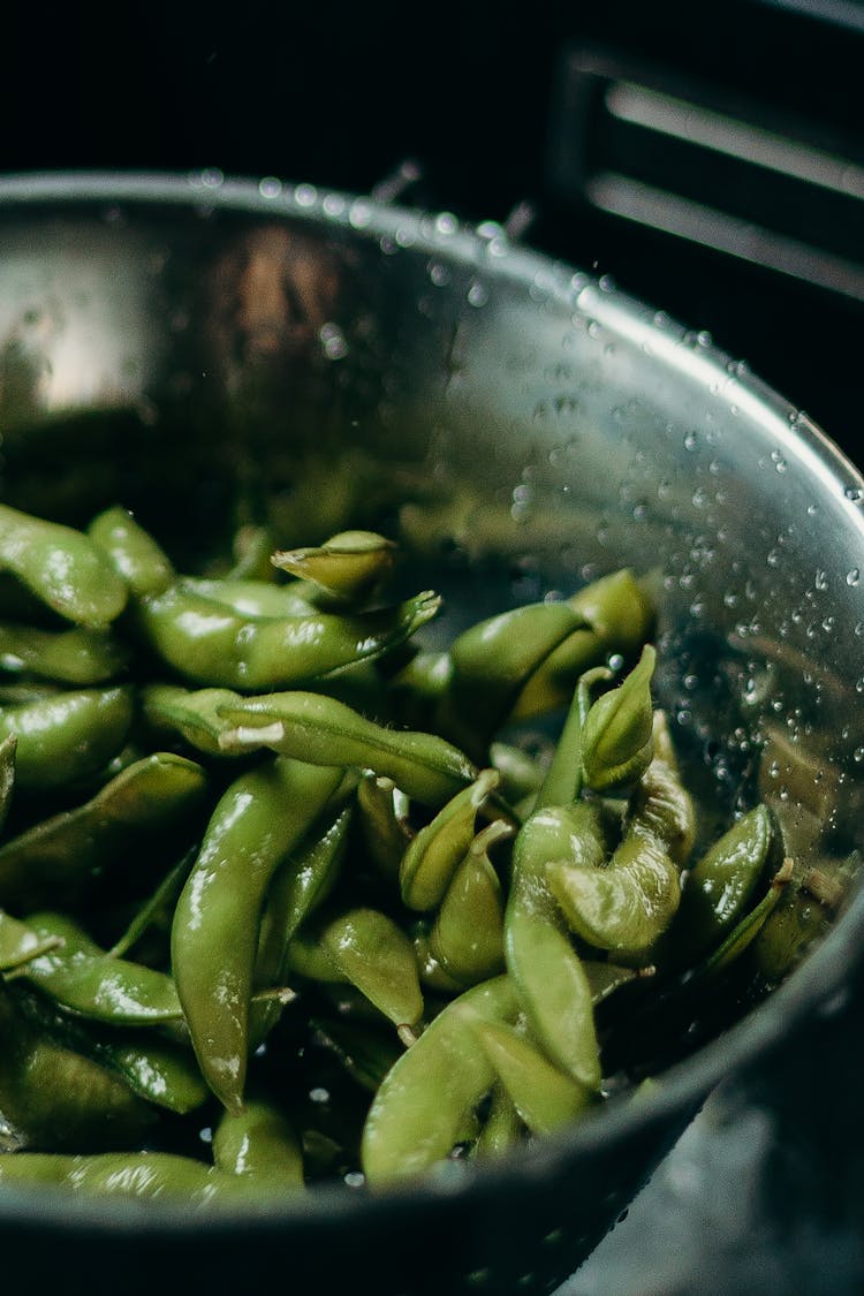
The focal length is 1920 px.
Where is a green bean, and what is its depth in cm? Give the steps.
Location: (239, 908)
Edges: (210, 1086), (278, 757)
Apparent size = √((278 − 210)² + (1086 − 757)²) = 336 px
Real size ≈ 5.0 cm
Depth = focal length × real size ÷ apparent size = 1920 × 5.0 ÷ 336 = 28.6 cm
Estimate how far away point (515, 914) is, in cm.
27.7
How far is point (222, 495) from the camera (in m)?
0.364
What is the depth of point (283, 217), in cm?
35.0
